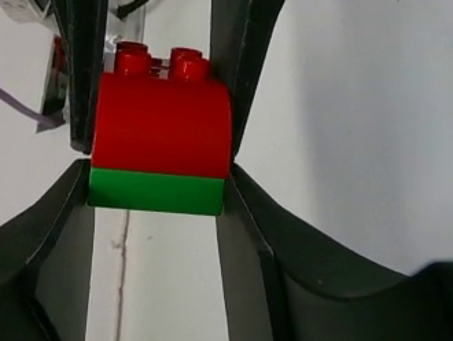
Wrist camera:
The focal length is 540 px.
will need to grip the red lego, how wide is it Answer: 3.1 cm.
Depth estimate for the green brick at (126, 190), please. Answer: 12.7 cm.
